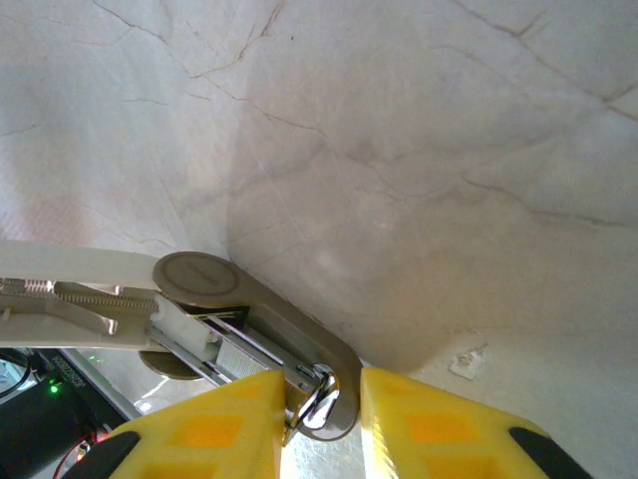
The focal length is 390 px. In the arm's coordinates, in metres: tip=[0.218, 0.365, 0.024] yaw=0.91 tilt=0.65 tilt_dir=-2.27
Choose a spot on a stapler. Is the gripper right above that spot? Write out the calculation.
Stapler: pixel (254, 299)
Going straight down, the gripper lands at: (320, 388)
Offset right in the picture ~ -0.023 m
Offset up in the picture ~ 0.014 m
Picture right, in the arm's axes = (cos(yaw), sin(yaw)) = (cos(0.91), sin(0.91)) = (0.614, 0.790)
Picture up, in the arm's axes = (-sin(yaw), cos(yaw)) = (-0.790, 0.614)
Move = offset right * picture right + offset up * picture up = -0.023 * (0.614, 0.790) + 0.014 * (-0.790, 0.614) = (-0.025, -0.010) m
Target = tip + move = (0.218, 0.365) + (-0.025, -0.010) = (0.193, 0.355) m
Distance to move = sqrt((-0.025)**2 + (-0.010)**2) = 0.027 m
Lined up (within 0.02 m)? 0.027 >= 0.02, so no
